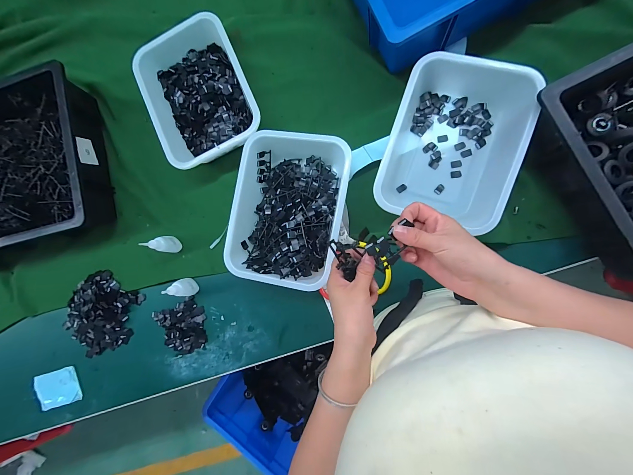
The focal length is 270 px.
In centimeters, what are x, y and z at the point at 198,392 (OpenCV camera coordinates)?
(-59.1, 77.6, 135.6)

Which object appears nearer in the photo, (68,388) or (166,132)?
(166,132)

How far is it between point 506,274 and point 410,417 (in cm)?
16.4

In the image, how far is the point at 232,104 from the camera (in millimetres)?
517

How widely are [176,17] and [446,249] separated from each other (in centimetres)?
68.1

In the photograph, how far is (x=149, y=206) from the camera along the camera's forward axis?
0.539 meters

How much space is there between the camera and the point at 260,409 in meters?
1.037

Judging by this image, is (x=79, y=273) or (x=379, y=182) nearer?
(x=379, y=182)

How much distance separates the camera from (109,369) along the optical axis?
561 mm

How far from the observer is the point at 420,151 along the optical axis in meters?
0.467

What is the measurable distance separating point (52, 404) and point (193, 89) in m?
0.713

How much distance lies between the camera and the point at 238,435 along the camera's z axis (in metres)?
0.973

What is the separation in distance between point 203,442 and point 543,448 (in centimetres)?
162.4

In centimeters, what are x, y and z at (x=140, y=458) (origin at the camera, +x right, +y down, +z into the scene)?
(-94.4, 118.6, 145.0)

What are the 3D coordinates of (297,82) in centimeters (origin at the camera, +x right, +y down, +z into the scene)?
(-3.7, -29.9, 51.9)

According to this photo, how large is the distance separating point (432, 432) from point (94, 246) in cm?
71.0

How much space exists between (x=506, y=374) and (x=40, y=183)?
2.521 ft

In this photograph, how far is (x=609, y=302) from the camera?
0.766 ft

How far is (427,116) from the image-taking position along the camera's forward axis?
0.460 metres

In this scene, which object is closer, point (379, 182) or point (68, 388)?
point (379, 182)

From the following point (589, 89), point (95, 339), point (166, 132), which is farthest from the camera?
point (95, 339)

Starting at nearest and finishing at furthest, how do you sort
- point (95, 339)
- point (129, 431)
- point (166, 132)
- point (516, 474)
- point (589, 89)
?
point (516, 474), point (589, 89), point (166, 132), point (95, 339), point (129, 431)

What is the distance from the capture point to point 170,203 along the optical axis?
54.8cm
